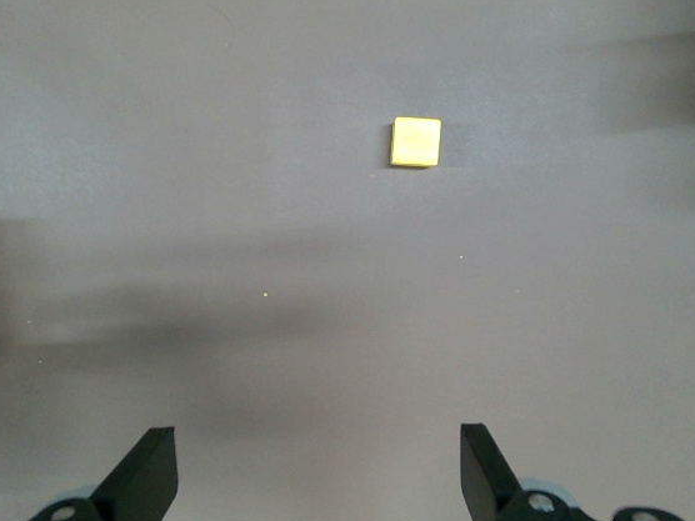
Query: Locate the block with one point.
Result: (415, 143)
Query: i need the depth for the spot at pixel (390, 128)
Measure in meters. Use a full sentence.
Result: From the lens, the spot at pixel (390, 128) is about 0.569 m away.
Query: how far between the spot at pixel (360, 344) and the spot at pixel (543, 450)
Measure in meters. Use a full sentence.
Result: A straight line from the spot at pixel (360, 344) to the spot at pixel (543, 450) would be 0.278 m long.
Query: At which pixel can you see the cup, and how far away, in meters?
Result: I can't see the cup here.
